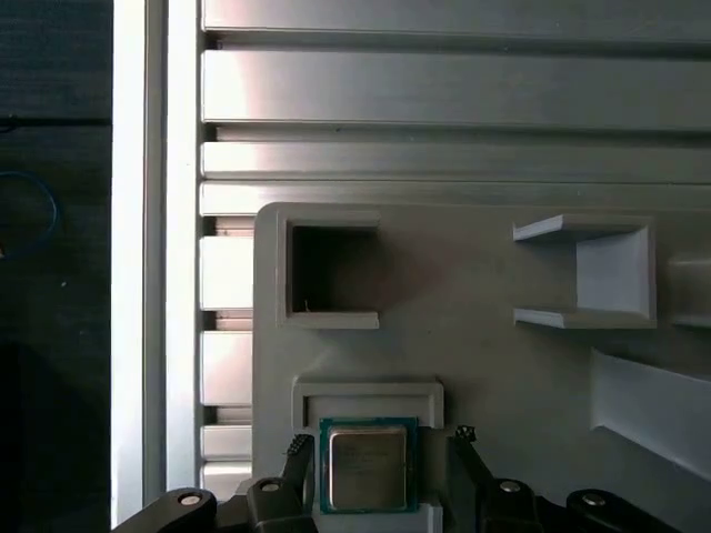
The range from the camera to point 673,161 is 19.6 centimeters.
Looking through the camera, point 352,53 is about 19.0 centimeters away.
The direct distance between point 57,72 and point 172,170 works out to 114.4 centimeters.
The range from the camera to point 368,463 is 16.6 centimeters.
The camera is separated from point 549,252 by 18.5 centimeters.
